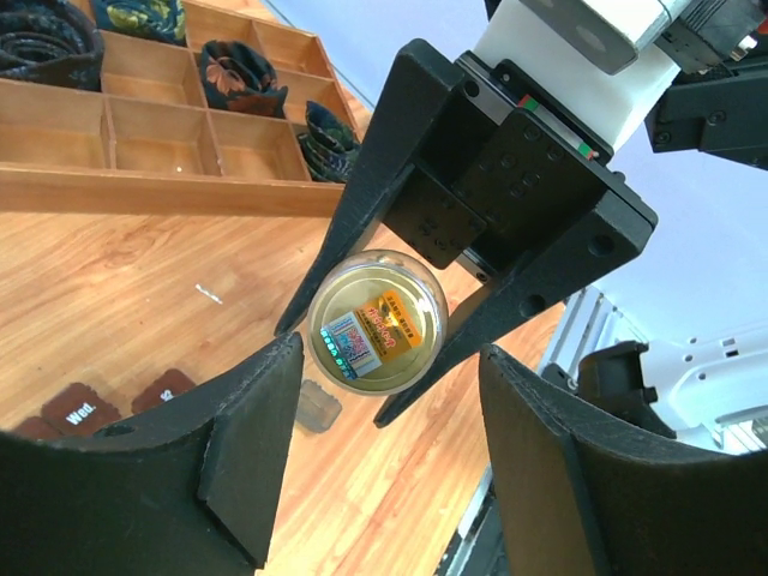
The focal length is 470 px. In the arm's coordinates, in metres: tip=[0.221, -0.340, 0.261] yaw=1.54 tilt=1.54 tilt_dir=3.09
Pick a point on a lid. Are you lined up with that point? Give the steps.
Lid: at (378, 319)
Where the gripper would land if lowered vertically: (389, 350)
Error right in the picture ~ -0.010 m
Error up in the picture ~ 0.001 m
Picture right, in the arm's axes = (cos(yaw), sin(yaw)) = (cos(1.54), sin(1.54)) = (0.031, 1.000)
Picture up, in the arm's axes = (-sin(yaw), cos(yaw)) = (-1.000, 0.031)
Move = error right * picture right + error up * picture up = -0.010 * (0.031, 1.000) + 0.001 * (-1.000, 0.031) = (-0.001, -0.010) m
Target = tip + move = (0.221, -0.340) + (-0.001, -0.010) = (0.220, -0.350) m
Length of the move = sqrt((-0.001)**2 + (-0.010)**2) = 0.010 m
Lined up (within 0.02 m)? 0.010 < 0.02, so yes
